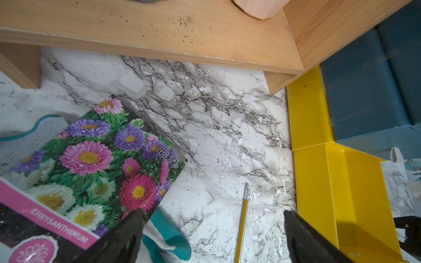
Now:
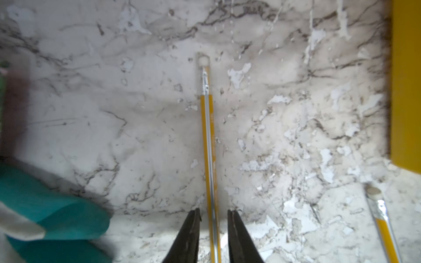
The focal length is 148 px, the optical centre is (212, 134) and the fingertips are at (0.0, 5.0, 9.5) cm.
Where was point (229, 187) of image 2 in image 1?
[245, 247]
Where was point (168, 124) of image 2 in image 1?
[229, 206]
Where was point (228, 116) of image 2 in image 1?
[250, 211]
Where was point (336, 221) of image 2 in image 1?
out of view
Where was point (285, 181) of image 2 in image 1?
[266, 250]
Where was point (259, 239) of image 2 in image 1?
out of view
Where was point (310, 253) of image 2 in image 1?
out of view
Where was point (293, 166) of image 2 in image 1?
[269, 243]
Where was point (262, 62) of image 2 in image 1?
[263, 193]
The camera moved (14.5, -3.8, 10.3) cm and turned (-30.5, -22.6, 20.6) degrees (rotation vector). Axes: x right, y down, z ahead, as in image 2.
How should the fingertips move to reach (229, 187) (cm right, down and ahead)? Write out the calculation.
In image 1: (245, 247)
Lens distortion: small
With the camera's turn undone = (245, 247) rotated by (30.5, 22.6, -20.6) degrees = (327, 136)
Disparity in x = 327 - 229 = 98 px
Pixels from centre = 327 - 212 = 115 px
Depth = (focal length * move right - pixels from centre * move ahead) / disparity = (148 * 14.5 - 115 * 10.3) / 98 = (2146 - 1184.5) / 98 = 961.5 / 98 = 9.8 cm
Right of the camera: about 1.1 cm
Down from the camera: about 3.3 cm
From the fingertips = (right, down, depth) - fingertips = (1.1, 3.3, 9.8) - (0.0, 5.0, 9.5) = (1.1, -1.7, 0.3) cm
Is that point where the fingertips would close? maybe
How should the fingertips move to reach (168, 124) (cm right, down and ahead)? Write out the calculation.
In image 1: (229, 206)
Lens distortion: small
With the camera's turn undone = (229, 206) rotated by (30.5, 22.6, -20.6) degrees = (302, 105)
Disparity in x = 302 - 168 = 134 px
Pixels from centre = 302 - 212 = 90 px
Depth = (focal length * move right - pixels from centre * move ahead) / disparity = (148 * 14.5 - 90 * 10.3) / 134 = (2146 - 927) / 134 = 1219 / 134 = 9.1 cm
Right of the camera = (x - centre x) * depth / focal length = (168 - 212) * 9.1 / 148 = -2.7 cm
Down from the camera = (y - centre y) * depth / focal length = (124 - 134) * 9.1 / 148 = -0.6 cm
From the fingertips = (right, down, depth) - fingertips = (-2.7, -0.6, 9.1) - (0.0, 5.0, 9.5) = (-2.7, -5.6, -0.4) cm
Is that point where the fingertips would close? no
